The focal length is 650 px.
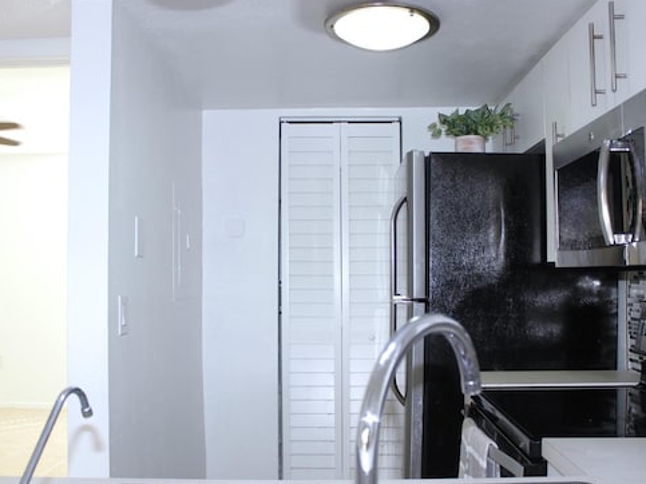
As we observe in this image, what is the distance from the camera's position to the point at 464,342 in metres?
0.83

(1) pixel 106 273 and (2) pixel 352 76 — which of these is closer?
(1) pixel 106 273

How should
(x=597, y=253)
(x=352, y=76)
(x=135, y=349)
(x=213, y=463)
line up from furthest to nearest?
(x=213, y=463) > (x=352, y=76) > (x=135, y=349) > (x=597, y=253)

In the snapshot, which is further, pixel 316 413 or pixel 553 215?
pixel 316 413

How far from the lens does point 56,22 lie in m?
2.23

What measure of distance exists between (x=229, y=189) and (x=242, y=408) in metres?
1.14

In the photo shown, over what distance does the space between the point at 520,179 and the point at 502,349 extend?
636 millimetres

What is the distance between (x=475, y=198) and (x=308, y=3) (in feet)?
3.04

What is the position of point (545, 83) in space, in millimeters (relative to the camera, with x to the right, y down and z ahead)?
(838, -597, 2426)

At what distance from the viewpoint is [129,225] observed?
210 cm

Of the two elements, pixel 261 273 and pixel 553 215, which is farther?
pixel 261 273

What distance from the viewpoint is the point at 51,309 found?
568 centimetres

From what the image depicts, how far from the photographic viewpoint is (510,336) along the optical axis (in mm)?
2374

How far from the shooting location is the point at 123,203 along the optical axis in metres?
2.05

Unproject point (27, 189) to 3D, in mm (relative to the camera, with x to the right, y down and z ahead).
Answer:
(-2597, -464, 5738)

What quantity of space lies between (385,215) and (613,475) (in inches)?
89.7

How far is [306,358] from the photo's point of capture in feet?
10.9

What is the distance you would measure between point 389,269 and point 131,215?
130cm

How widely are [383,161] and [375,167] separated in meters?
0.05

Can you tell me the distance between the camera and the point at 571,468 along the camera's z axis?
49.0 inches

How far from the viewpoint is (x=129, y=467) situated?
204 cm

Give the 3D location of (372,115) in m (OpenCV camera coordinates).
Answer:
(0.26, -0.66, 3.40)

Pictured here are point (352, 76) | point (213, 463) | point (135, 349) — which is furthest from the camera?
point (213, 463)
